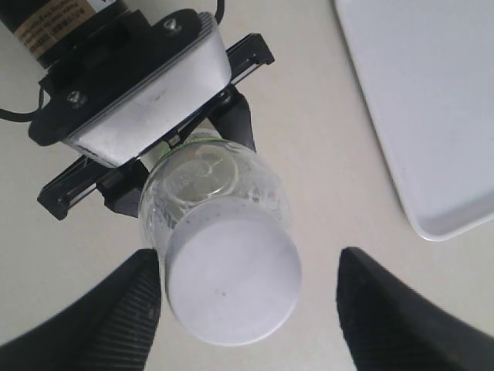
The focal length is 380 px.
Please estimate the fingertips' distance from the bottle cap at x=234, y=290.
The bottle cap at x=234, y=290 lies roughly 16 millimetres from the fingertips.
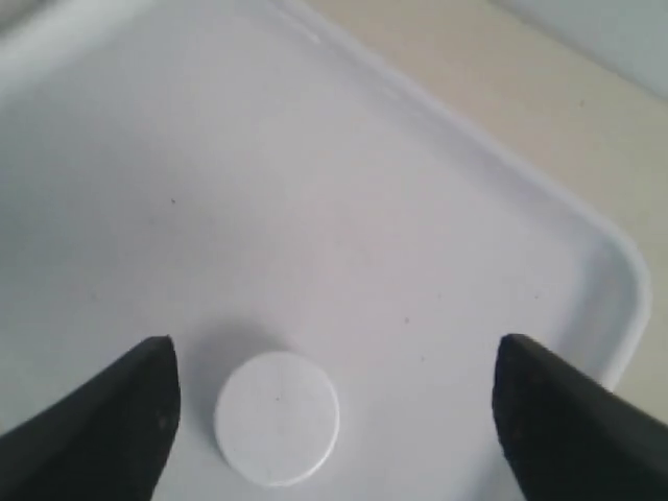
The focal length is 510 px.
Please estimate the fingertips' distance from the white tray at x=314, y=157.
The white tray at x=314, y=157 lies roughly 137 millimetres from the fingertips.
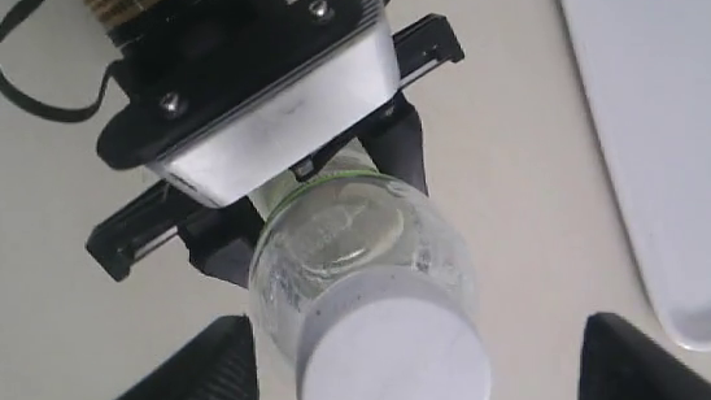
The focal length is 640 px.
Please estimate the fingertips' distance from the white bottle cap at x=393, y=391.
The white bottle cap at x=393, y=391 lies roughly 10 millimetres from the fingertips.
